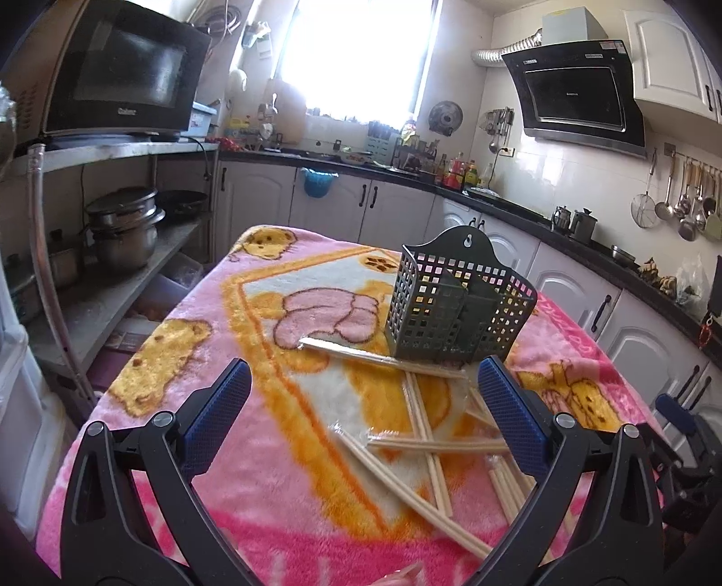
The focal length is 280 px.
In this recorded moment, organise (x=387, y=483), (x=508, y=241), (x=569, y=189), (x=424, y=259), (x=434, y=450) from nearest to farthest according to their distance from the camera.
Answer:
(x=387, y=483) < (x=434, y=450) < (x=424, y=259) < (x=508, y=241) < (x=569, y=189)

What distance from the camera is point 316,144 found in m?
1.769

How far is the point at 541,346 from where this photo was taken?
41.4 centimetres

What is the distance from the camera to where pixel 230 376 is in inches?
3.64

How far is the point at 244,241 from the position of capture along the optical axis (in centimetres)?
56.1

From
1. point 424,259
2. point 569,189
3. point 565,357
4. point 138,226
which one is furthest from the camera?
point 569,189

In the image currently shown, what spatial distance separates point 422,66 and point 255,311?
2.365 metres

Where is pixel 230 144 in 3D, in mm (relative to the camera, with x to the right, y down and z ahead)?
(-642, -711, 1139)

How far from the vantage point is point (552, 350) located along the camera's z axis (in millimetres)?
404

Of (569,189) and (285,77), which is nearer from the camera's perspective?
(569,189)

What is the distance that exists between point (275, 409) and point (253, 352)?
0.266ft

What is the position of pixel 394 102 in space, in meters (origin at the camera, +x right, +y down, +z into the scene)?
(0.266, -1.445, 1.816)

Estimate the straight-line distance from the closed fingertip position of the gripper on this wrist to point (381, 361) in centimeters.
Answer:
18.1

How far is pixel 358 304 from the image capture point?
0.425 meters

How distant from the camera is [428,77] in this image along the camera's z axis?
5.519ft

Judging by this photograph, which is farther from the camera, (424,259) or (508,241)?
(508,241)

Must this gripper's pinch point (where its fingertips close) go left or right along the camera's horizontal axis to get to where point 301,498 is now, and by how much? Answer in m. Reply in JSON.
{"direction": "left", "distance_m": 0.042}

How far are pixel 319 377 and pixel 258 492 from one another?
14.1 centimetres

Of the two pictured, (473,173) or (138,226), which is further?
(473,173)

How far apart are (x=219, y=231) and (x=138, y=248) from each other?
2.713 feet

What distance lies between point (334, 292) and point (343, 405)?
224mm

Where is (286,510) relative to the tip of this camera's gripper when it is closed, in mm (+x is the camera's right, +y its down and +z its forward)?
(-51, 119, 11)

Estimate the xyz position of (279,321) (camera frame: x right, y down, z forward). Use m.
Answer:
(-0.103, 0.044, 0.344)

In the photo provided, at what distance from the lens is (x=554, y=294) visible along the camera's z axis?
0.808 metres

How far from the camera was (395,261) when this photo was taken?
637 mm

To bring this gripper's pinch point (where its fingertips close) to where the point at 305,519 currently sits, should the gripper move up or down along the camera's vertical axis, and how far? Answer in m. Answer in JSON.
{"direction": "down", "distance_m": 0.124}

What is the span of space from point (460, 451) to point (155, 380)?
0.295 m
